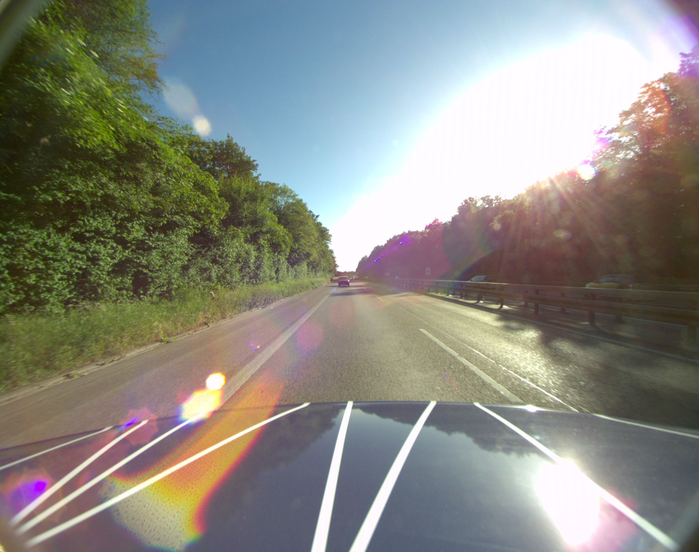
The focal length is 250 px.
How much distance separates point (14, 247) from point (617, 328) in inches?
651

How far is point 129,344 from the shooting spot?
5.61 m

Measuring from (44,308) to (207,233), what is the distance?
816 cm

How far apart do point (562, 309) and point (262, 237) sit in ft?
60.4

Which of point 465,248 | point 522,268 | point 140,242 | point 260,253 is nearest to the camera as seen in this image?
point 140,242

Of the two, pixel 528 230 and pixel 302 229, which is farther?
pixel 302 229

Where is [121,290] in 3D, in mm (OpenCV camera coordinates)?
(-7992, 428, 8560)

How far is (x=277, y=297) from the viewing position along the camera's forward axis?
15.5 metres

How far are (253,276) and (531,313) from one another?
727 inches

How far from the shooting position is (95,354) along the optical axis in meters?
4.71

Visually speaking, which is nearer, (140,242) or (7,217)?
(7,217)

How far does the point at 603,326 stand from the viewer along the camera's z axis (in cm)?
782

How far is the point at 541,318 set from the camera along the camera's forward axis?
8662mm

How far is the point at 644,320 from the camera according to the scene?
5.37 m

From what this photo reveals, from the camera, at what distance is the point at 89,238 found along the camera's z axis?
25.7 feet

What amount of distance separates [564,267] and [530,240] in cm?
466

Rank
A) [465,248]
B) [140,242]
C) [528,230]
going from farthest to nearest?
[465,248]
[528,230]
[140,242]

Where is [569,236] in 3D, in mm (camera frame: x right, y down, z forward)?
(21900, -4188, 24584)

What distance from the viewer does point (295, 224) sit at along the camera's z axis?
40365mm

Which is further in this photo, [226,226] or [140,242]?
[226,226]

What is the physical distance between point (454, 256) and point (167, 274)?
48023mm

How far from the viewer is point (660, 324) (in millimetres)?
5074

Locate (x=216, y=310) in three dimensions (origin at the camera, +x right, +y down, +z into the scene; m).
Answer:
(-5.15, 1.23, 9.37)
